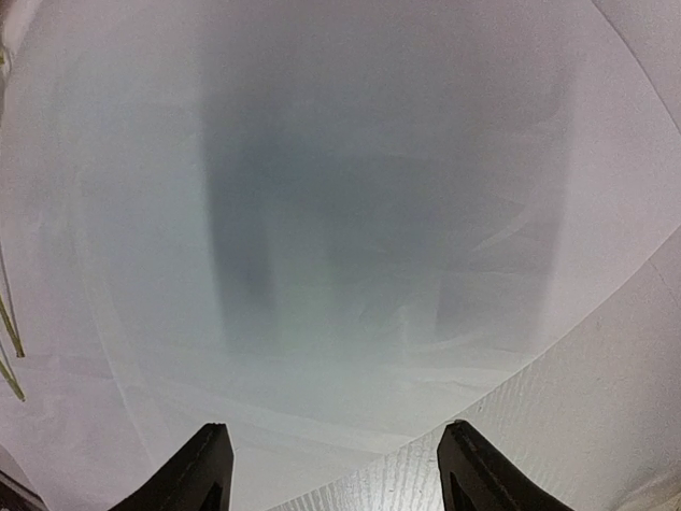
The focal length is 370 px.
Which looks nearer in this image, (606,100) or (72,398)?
(606,100)

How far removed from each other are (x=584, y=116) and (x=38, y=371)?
31.0cm

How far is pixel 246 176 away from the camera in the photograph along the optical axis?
11.6 cm

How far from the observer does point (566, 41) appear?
87 mm

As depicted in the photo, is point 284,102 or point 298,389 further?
point 298,389

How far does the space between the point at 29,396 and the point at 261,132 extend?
0.263 meters

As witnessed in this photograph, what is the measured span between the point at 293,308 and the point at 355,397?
45 millimetres

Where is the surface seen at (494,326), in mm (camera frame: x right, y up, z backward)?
(54, -25, -120)

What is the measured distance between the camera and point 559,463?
0.138 m

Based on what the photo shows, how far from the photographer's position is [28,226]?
0.139m

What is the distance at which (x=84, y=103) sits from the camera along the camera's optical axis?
0.115 meters

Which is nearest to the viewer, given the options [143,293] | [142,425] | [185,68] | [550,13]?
[550,13]

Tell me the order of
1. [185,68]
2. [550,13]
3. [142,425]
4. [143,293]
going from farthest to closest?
[142,425] → [143,293] → [185,68] → [550,13]

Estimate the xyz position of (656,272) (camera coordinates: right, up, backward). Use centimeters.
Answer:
(11.8, -0.6, -10.4)

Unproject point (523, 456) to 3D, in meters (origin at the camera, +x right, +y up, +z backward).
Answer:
(0.084, -0.092, -0.139)

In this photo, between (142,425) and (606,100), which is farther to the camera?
(142,425)

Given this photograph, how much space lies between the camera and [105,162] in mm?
122

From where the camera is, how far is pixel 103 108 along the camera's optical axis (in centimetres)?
11.5

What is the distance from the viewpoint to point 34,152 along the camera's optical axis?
126mm

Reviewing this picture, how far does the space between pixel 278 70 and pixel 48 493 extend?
0.479 m

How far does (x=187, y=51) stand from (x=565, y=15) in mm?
123

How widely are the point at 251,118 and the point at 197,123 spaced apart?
0.020 metres

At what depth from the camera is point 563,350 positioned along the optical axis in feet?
0.392
